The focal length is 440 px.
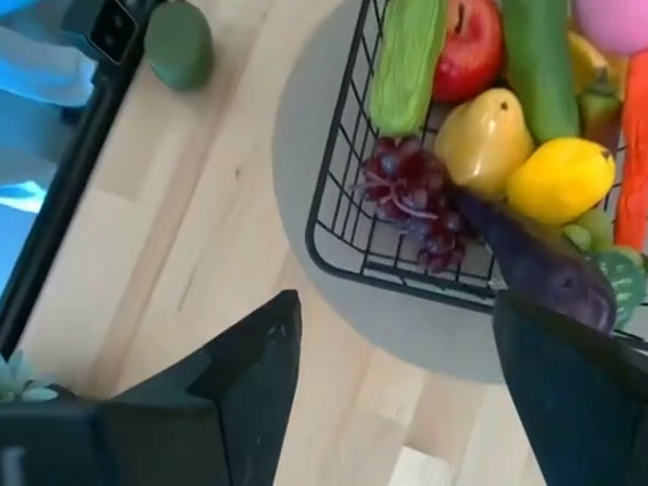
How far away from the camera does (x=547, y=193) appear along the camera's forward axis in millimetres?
263

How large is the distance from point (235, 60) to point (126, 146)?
126 mm

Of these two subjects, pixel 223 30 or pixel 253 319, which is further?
pixel 223 30

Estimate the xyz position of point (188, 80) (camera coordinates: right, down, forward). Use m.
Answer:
(-0.114, -0.138, 0.370)

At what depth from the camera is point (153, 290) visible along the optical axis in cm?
37.6

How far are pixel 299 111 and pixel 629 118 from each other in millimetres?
251

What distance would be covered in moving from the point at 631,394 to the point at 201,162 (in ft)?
1.227

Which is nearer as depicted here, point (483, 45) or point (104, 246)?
point (483, 45)

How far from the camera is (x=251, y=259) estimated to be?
371 mm

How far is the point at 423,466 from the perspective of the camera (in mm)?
335

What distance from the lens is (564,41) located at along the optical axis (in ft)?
0.910

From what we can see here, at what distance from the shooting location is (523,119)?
285 mm

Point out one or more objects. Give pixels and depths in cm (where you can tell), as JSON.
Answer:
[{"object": "green fruit", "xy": [177, 43], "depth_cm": 36.2}, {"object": "basket", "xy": [362, 263]}]

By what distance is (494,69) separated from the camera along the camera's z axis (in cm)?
30.6

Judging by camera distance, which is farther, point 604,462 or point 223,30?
point 223,30

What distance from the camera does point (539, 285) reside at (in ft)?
0.667

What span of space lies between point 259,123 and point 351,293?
0.559 ft

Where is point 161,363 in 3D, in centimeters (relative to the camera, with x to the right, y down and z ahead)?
(-13.4, 10.0, 36.5)
